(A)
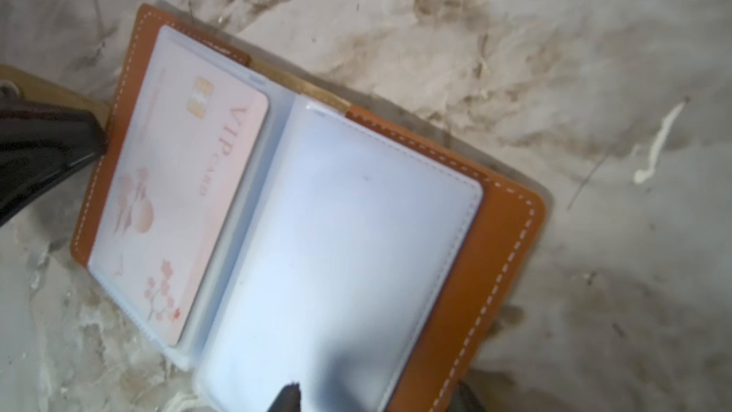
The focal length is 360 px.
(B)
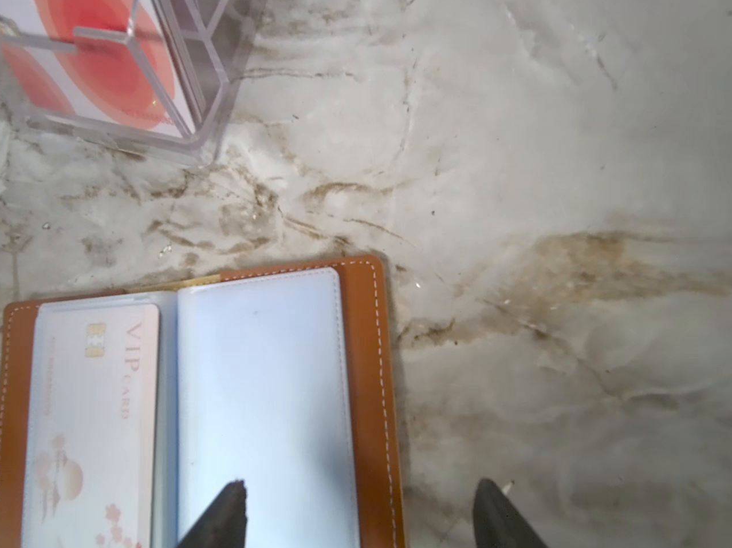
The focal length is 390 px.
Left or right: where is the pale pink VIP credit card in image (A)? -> Left.
